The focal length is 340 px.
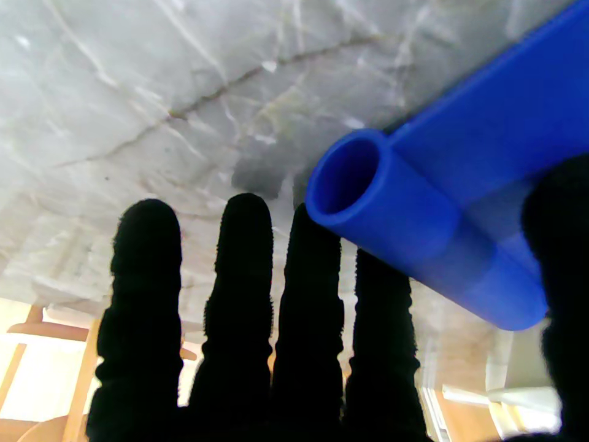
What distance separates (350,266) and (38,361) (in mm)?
271

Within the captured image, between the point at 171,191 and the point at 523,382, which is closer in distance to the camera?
the point at 171,191

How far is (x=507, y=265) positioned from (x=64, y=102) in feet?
0.438

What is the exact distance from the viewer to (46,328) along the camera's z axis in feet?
0.921

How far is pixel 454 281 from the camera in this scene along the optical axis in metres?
0.098

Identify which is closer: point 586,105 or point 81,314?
point 586,105

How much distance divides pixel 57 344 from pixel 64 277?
114 mm

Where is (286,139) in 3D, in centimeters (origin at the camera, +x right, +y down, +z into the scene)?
(-0.2, -2.2, 9.1)

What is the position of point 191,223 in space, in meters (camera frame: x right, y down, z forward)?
(-0.041, 0.001, 0.135)

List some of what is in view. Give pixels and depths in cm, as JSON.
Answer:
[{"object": "tubular handle", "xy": [406, 228], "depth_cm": 8.2}]

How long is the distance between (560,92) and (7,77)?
12.3 cm

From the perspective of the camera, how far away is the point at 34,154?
107 mm

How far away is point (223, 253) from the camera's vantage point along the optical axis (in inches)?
3.73

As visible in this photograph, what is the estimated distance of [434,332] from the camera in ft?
0.797

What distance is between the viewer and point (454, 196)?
86 millimetres

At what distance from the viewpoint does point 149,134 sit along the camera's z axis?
9.4cm

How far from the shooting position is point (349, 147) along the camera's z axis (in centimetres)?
8.5

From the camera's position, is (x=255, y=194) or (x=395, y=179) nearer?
(x=395, y=179)
